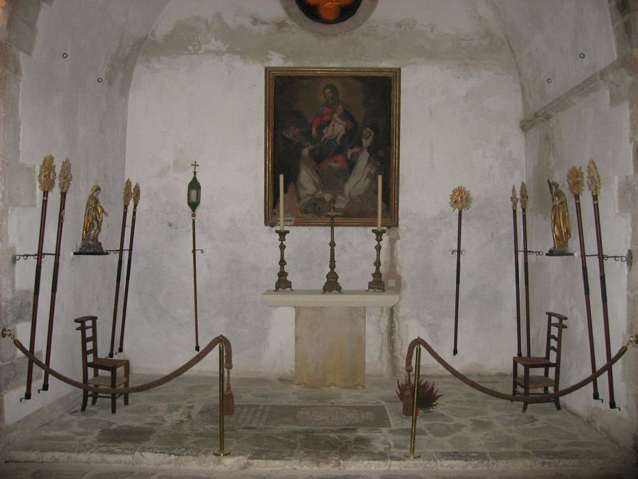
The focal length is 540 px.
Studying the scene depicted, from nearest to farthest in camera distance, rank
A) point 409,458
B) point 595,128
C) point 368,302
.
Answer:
point 409,458 → point 595,128 → point 368,302

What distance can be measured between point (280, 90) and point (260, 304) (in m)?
2.49

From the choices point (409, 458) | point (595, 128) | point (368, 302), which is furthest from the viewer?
point (368, 302)

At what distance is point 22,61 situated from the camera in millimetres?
4316

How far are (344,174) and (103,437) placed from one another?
12.0ft

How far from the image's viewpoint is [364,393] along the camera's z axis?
5496mm

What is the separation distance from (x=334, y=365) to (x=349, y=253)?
1335 millimetres

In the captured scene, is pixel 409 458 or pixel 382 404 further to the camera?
pixel 382 404

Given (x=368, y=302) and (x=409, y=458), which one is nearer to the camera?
(x=409, y=458)

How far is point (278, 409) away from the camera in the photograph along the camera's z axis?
500 cm

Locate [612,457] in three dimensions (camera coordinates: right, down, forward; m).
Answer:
(2.10, 1.56, 3.88)

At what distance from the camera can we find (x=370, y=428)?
4.46 m

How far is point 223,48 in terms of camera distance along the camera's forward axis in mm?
6328

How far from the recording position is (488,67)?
630cm

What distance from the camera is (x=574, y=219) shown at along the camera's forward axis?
4.99 m

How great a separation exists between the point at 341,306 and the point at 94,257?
2.61 m

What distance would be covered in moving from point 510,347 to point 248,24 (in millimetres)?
4817

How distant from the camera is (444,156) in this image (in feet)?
20.6

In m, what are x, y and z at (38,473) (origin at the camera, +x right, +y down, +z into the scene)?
(-1.92, 1.60, 3.72)

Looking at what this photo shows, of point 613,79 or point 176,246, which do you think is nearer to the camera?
point 613,79

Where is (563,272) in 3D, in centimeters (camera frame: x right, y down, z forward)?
(235, 31, 523)

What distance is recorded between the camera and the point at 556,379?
191 inches

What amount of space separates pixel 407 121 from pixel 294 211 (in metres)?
1.68
